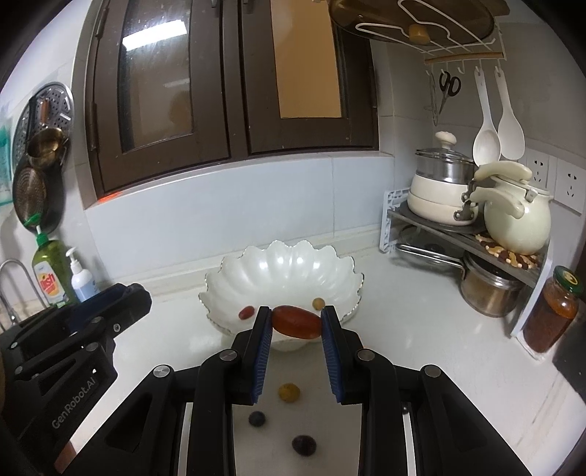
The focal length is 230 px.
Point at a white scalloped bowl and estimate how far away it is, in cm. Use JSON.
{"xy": [279, 275], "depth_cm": 48.8}
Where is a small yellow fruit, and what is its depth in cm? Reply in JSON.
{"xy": [289, 392], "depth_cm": 24.2}
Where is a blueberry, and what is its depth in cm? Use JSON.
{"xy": [304, 443], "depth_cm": 17.8}
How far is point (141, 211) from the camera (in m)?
0.393
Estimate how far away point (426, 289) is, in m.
0.422
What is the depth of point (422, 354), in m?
0.286
